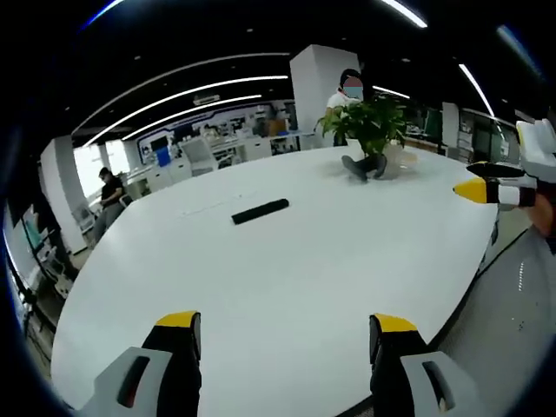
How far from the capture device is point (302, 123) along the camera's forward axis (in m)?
3.038

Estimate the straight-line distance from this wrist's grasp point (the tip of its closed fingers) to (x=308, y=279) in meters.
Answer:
0.149

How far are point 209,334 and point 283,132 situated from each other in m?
3.192

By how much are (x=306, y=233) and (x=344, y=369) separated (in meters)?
0.264

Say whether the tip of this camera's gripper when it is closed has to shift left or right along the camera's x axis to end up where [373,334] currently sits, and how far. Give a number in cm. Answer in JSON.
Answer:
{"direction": "right", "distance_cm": 4.9}

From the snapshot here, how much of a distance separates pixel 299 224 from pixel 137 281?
383 mm

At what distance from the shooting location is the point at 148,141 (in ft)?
11.579

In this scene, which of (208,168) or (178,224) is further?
(208,168)

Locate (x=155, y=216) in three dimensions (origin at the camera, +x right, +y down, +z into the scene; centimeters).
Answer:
(-49.6, -2.1, 56.1)

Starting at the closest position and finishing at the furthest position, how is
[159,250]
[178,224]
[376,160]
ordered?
1. [159,250]
2. [178,224]
3. [376,160]

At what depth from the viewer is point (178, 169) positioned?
82.62 inches

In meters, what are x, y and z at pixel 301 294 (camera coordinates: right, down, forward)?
(0.021, 0.100, 0.243)

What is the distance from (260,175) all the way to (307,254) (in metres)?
0.541

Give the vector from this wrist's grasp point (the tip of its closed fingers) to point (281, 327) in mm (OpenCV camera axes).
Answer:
(-4, 78, 76)

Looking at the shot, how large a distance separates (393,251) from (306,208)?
0.792ft

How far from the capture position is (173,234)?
42.8cm

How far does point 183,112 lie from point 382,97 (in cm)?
501.1

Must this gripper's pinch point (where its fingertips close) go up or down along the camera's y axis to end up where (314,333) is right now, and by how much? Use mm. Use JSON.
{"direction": "down", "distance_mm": 81}

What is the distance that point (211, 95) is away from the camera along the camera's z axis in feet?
12.085

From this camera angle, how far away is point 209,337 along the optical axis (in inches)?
7.41

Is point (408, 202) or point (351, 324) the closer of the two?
point (351, 324)

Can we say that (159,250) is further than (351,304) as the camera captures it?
Yes

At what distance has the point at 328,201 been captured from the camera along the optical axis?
1.561ft

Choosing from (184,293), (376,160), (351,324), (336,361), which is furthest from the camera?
(376,160)

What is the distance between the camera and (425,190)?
470 millimetres

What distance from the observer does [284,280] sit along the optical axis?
269mm

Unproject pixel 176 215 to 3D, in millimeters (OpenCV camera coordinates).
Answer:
(-368, -22, 533)
